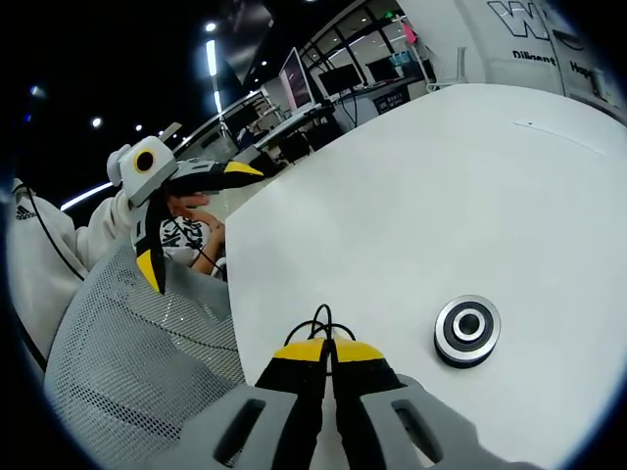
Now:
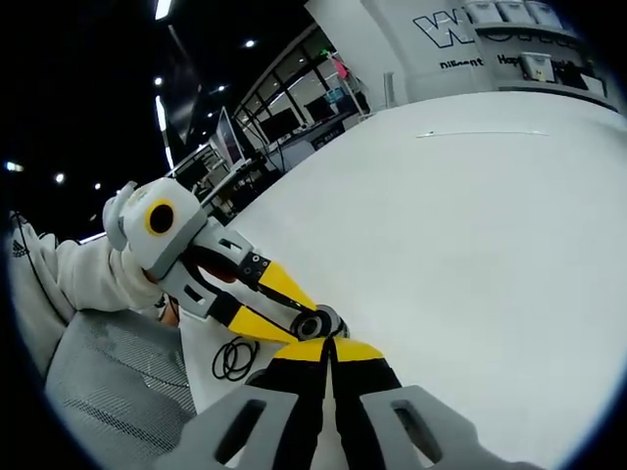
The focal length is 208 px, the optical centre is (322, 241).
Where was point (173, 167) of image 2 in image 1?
[221, 111]
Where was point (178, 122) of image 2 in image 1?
[238, 63]
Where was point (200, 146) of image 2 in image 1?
[251, 92]
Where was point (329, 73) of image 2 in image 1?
[395, 36]
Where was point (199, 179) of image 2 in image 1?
[248, 124]
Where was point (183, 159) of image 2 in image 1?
[232, 103]
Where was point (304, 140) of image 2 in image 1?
[365, 97]
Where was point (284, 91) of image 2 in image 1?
[345, 47]
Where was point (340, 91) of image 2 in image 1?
[407, 55]
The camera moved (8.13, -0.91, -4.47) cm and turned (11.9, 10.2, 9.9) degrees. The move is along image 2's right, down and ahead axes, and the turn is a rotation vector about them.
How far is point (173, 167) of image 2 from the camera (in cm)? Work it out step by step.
Same point in image 1: (221, 111)
Lens distortion: too large to triangulate
Depth ≈ 425.9 cm
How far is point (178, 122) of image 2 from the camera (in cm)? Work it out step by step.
Same point in image 1: (238, 63)
Lens distortion: too large to triangulate
Depth ≈ 68.0 cm
